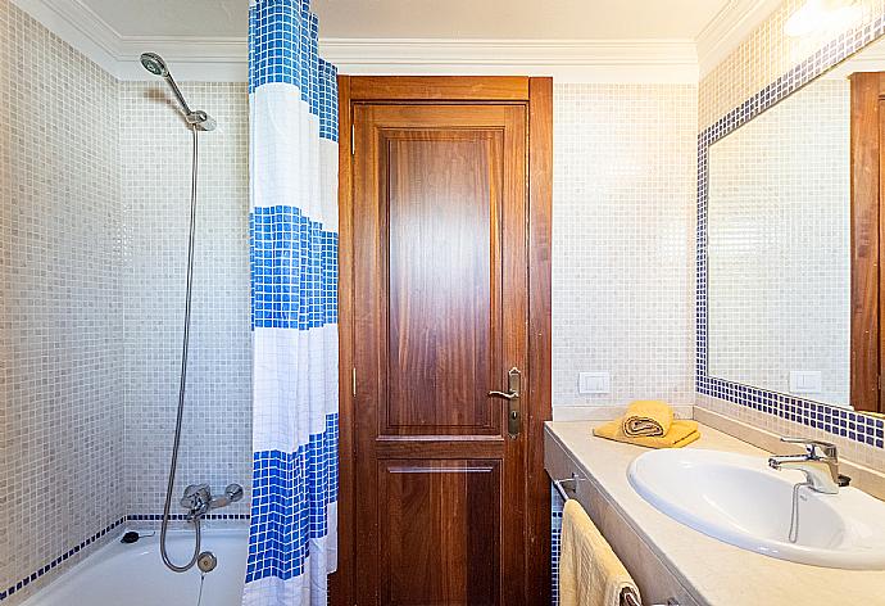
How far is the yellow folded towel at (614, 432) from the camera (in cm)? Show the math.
Edge pixels: (593, 434), (700, 432)
Physical size ≈ 35.9 cm
Size in the image = sqrt((700 - 593)^2 + (434 - 432)^2) = 107 px
Focal length ≈ 590 px
Depth = focal length * physical size / size in the image = 590 * 35.9 / 107 = 198.0 cm
